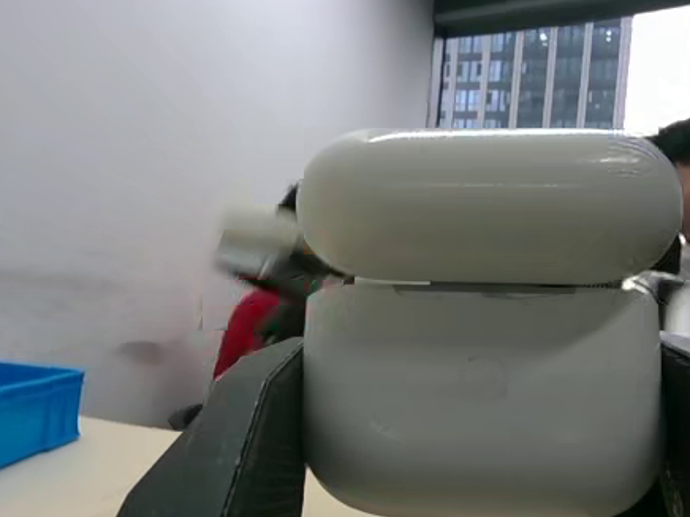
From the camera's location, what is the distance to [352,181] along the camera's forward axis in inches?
3.28

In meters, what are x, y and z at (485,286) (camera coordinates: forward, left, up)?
(0.088, -0.020, -0.004)

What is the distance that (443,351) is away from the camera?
8.5 centimetres

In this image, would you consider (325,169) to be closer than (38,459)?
Yes

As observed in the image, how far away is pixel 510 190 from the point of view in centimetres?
7.8

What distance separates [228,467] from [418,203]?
40 mm

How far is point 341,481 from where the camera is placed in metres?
0.086

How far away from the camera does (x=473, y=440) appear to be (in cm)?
8.0

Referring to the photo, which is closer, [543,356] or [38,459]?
[543,356]

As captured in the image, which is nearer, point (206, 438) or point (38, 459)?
point (206, 438)

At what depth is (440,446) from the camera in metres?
0.081

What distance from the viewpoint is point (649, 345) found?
0.082m

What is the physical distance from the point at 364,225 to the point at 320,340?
19 mm

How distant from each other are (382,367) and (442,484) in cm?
1.8

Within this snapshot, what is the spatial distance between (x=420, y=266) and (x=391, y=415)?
0.81 inches

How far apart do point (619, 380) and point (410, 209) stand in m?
0.036

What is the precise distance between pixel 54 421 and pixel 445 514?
2.511 ft

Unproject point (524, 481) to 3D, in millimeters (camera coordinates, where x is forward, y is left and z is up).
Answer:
(78, -23, -29)

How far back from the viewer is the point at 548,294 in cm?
8.5

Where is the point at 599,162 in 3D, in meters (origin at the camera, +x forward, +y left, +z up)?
(0.077, -0.032, 0.012)

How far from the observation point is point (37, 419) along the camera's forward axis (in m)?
0.713
